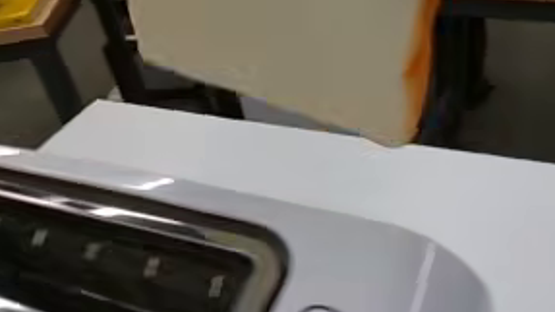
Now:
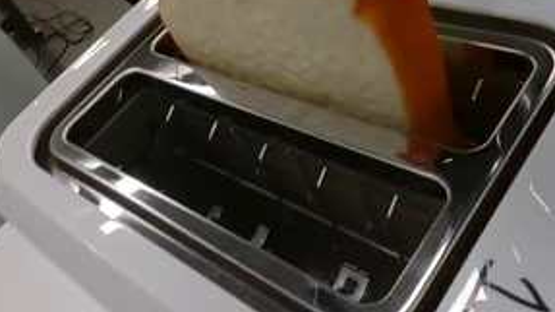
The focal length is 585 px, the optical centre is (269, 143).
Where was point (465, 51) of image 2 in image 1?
[197, 249]
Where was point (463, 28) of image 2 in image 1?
[195, 226]
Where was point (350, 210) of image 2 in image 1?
out of view
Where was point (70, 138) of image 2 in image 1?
out of view
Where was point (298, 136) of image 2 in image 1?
out of view
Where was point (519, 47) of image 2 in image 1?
[241, 247]
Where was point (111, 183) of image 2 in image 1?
out of view
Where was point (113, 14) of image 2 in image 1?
out of view
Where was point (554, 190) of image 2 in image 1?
out of view
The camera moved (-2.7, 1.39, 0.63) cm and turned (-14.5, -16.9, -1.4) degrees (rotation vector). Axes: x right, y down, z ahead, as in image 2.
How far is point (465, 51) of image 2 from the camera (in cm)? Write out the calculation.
Match in image 1: (197, 249)
Lens distortion: small
With the camera's turn undone = (197, 249) rotated by (14.5, 16.9, 1.4) degrees = (371, 99)
Parallax in x = 371 - 465 = -94 px
Pixels from centre = 371 - 269 = 102 px
Depth = (focal length × move right - pixels from centre × move ahead) / parallax = (585 × (-2.7) - 102 × 0.63) / (-94) = (-1579.5 - 64.26) / (-94) = -1643.76 / (-94) = 17.5 cm
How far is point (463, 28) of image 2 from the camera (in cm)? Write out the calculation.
Match in image 1: (195, 226)
Lens distortion: small
With the camera's turn undone = (195, 226) rotated by (14.5, 16.9, 1.4) degrees = (370, 76)
Parallax in x = 370 - 463 = -93 px
Pixels from centre = 370 - 269 = 101 px
Depth = (focal length × move right - pixels from centre × move ahead) / parallax = (585 × (-2.7) - 101 × 0.63) / (-93) = (-1579.5 - 63.63) / (-93) = -1643.13 / (-93) = 17.7 cm
